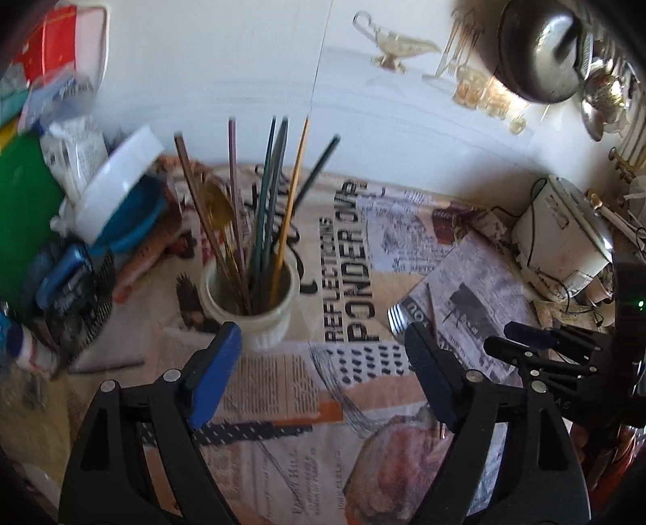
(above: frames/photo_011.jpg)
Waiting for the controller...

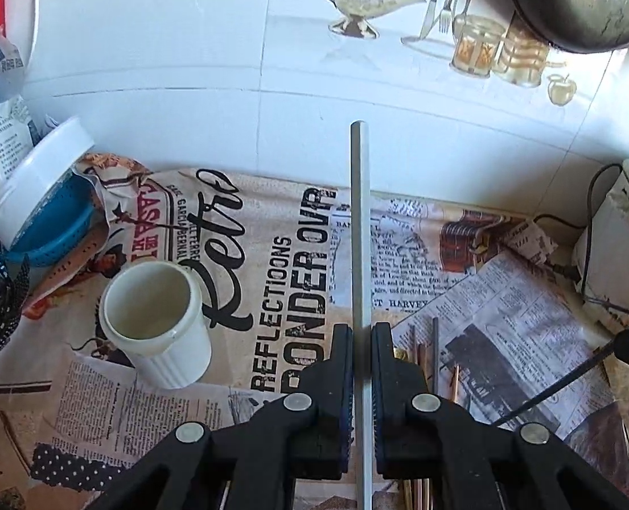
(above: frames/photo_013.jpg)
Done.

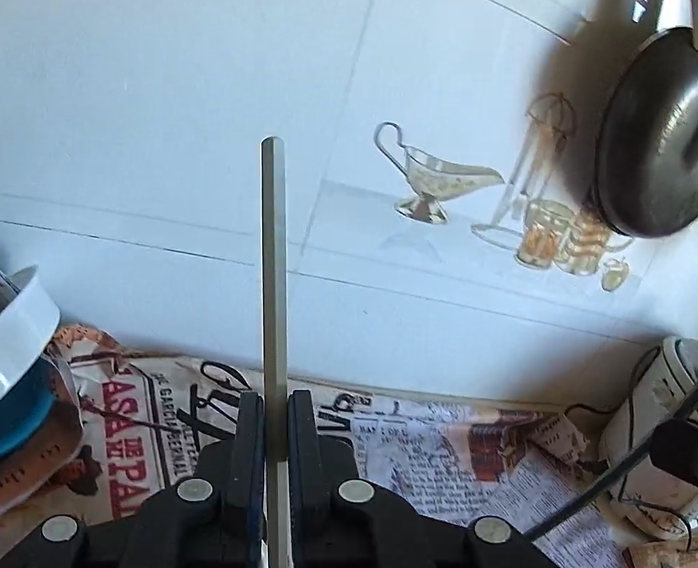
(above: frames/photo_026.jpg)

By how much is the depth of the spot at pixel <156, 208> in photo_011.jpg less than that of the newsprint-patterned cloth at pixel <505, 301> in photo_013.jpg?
12.2 cm
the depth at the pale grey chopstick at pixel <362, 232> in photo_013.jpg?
12.5 cm
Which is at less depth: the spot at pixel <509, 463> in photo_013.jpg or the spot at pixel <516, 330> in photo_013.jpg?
the spot at pixel <509, 463> in photo_013.jpg
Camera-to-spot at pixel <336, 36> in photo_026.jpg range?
30.8 cm
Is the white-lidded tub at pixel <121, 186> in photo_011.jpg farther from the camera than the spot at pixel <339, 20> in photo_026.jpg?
no
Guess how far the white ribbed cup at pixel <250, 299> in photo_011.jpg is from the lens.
24.9 cm
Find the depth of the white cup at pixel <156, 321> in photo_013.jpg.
30.0 cm
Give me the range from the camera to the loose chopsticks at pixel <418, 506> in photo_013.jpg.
23.6 cm
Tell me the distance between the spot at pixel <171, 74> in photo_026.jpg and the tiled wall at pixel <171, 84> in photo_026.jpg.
0.8 cm
